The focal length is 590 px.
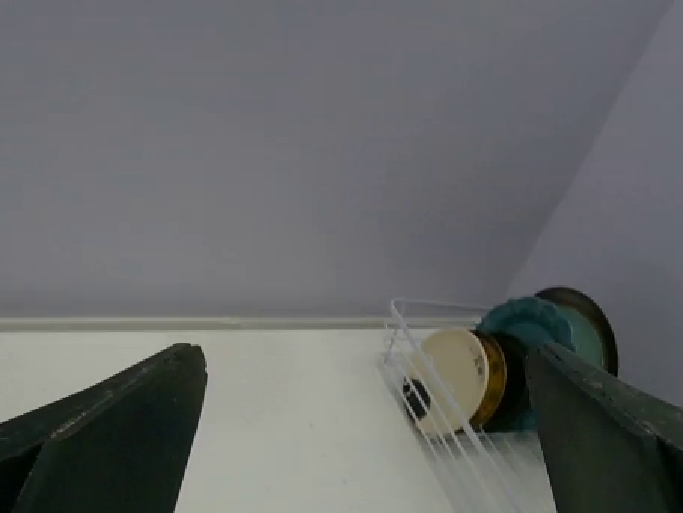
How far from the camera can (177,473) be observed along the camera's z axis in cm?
13.2

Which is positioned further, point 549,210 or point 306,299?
point 549,210

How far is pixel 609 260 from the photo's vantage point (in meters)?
0.959

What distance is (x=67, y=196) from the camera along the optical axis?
2.309 feet

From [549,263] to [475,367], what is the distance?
41.1 centimetres

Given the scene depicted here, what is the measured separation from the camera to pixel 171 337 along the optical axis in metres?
0.815

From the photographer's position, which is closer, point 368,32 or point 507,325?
point 368,32

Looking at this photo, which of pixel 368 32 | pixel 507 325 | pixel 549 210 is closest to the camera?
pixel 368 32

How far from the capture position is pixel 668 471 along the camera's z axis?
7.4 cm

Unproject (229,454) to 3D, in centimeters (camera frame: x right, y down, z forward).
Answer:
(-12.7, 22.6, 67.0)

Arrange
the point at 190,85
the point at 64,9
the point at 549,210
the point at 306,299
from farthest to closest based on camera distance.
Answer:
the point at 549,210 → the point at 306,299 → the point at 190,85 → the point at 64,9

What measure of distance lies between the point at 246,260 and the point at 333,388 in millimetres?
221

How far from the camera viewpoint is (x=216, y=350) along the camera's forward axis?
0.818m

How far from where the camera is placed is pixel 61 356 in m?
0.719

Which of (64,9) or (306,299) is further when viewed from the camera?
(306,299)

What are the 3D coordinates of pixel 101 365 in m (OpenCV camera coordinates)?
(-0.288, 0.133, 0.726)

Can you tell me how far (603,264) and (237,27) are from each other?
2.253ft

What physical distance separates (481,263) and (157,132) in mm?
619

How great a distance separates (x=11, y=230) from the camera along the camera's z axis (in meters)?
0.699

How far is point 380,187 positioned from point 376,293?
0.683 feet

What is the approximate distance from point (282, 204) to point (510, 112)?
1.229 ft

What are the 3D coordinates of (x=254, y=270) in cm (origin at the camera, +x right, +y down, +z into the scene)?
(-12.6, 2.2, 87.3)

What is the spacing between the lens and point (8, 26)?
585 millimetres
